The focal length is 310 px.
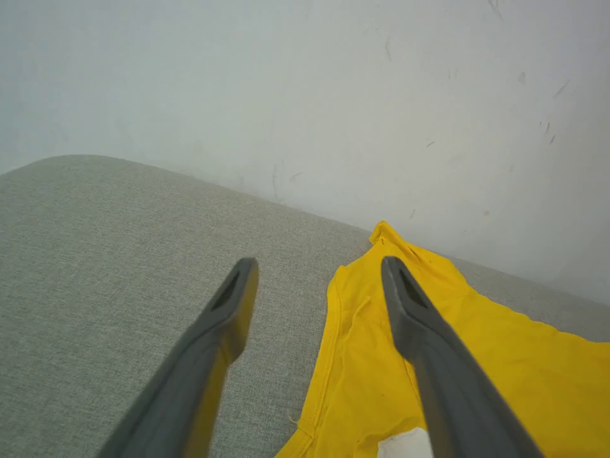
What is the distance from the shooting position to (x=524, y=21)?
0.379 metres

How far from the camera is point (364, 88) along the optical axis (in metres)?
0.465

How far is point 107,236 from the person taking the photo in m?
0.304

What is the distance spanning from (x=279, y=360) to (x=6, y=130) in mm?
732

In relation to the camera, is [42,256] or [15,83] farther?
[15,83]

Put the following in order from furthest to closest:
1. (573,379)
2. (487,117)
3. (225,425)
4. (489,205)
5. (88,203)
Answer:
(489,205) > (487,117) > (88,203) > (573,379) > (225,425)

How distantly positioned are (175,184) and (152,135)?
8.16 inches

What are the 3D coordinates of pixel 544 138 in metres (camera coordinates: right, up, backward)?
(0.376, 0.143, -0.455)

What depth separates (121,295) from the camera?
0.250 m

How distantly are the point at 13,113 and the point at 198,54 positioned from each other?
0.396 m

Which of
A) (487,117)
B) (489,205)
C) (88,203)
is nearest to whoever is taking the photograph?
(88,203)

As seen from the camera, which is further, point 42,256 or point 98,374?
point 42,256

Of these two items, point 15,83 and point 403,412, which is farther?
point 15,83

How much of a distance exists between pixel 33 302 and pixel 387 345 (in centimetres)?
26.1

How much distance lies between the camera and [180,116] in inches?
21.44

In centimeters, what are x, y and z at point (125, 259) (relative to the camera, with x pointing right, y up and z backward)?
(-15.5, -2.6, -28.4)

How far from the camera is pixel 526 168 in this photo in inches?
19.13

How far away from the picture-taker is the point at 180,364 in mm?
65

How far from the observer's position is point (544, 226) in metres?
0.536

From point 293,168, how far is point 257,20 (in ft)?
0.751

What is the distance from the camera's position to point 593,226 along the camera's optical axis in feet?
1.708

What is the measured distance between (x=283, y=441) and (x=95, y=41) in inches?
23.94

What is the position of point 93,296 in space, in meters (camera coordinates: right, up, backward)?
(-0.157, -0.050, -0.245)
